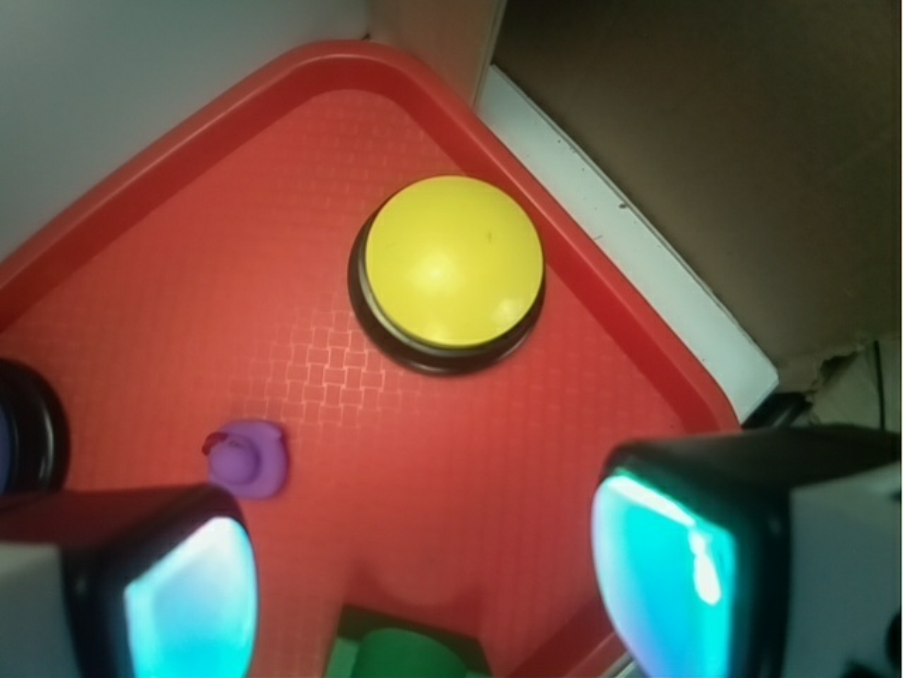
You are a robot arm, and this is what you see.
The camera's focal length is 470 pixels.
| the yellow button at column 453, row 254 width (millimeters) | 69 |
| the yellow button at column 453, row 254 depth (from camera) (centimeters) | 18 |
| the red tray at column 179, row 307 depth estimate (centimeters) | 21 |
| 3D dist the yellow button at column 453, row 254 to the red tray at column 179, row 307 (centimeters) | 13 |
